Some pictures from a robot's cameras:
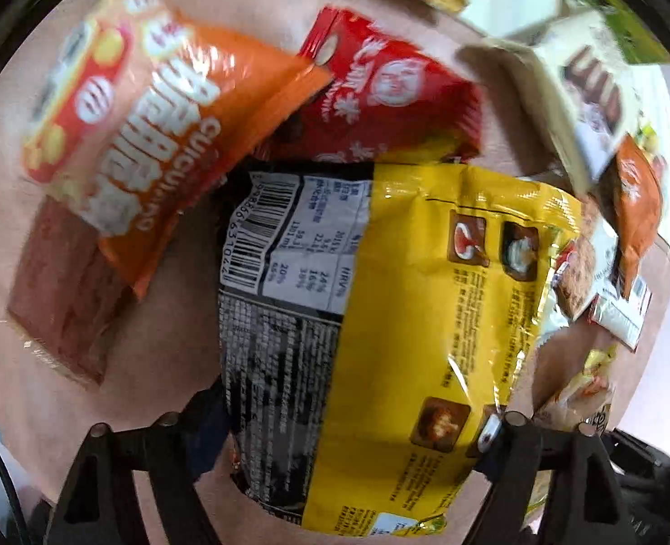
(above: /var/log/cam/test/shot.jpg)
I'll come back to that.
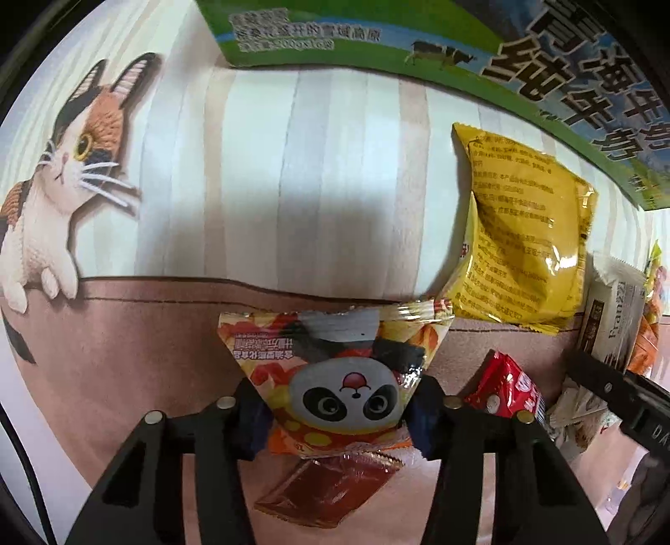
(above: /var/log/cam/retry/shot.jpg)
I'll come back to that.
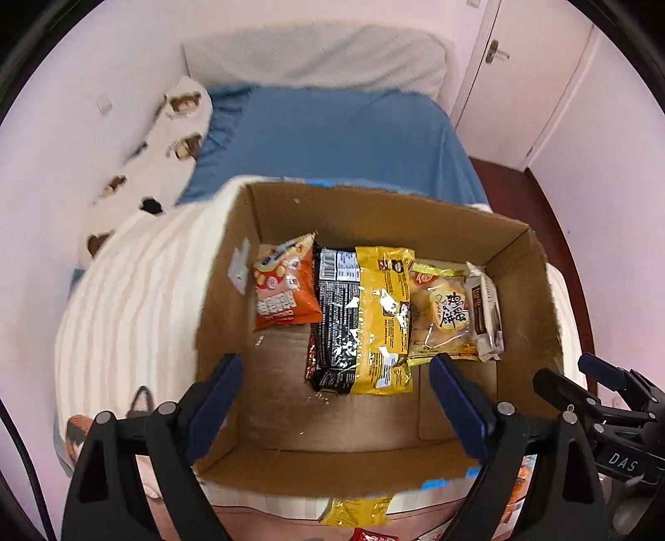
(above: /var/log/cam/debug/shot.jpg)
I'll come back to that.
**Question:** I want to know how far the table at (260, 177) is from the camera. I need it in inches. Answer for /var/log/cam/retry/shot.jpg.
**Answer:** 3.9 inches

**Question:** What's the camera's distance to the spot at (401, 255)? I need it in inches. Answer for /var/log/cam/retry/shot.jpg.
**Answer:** 4.4 inches

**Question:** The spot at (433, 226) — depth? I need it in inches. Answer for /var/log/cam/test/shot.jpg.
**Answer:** 2.8 inches

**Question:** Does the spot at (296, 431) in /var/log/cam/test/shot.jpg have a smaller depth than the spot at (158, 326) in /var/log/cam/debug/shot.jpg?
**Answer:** Yes

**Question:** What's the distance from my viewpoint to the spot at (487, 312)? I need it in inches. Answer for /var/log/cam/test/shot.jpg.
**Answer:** 2.5 inches

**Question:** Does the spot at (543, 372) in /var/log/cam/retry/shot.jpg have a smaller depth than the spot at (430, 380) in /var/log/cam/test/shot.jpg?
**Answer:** No

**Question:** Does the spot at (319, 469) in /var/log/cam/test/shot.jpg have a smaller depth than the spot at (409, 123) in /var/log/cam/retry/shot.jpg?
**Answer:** Yes

